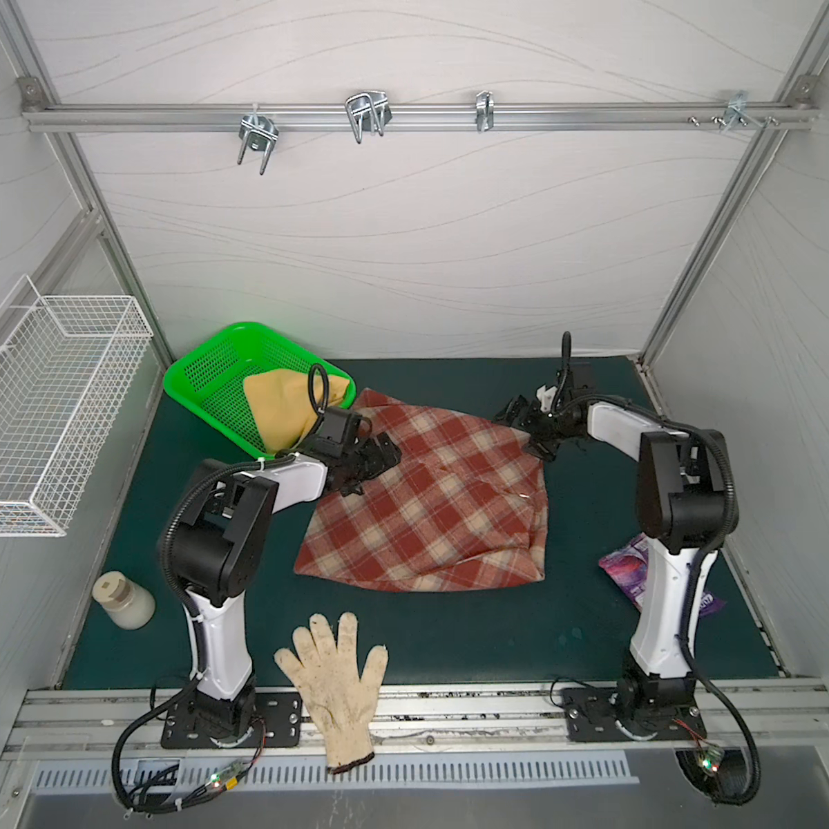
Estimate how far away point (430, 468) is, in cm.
101.7
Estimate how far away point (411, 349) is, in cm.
124.6
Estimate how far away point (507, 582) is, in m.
0.857
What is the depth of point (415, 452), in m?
1.032
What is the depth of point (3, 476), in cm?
66.0
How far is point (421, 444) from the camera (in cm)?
106.4
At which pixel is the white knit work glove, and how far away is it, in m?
(340, 694), 0.768 m
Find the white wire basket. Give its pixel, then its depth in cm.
(7, 441), 69.6 cm
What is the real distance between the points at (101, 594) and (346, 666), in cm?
38.8
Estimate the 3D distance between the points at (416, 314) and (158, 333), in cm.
60.3
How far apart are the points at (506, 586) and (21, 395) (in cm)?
80.9
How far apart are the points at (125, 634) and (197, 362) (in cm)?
56.5
